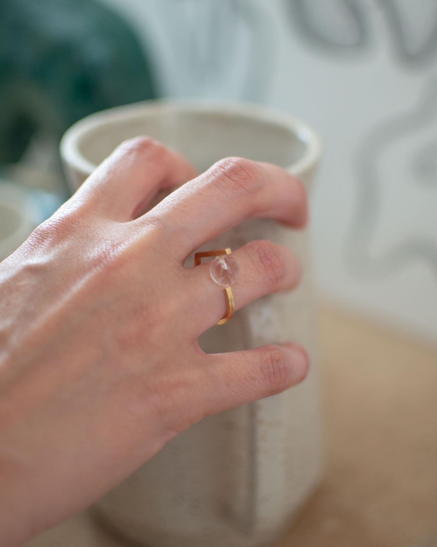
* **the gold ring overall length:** 2 centimeters.
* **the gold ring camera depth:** 23 centimeters.
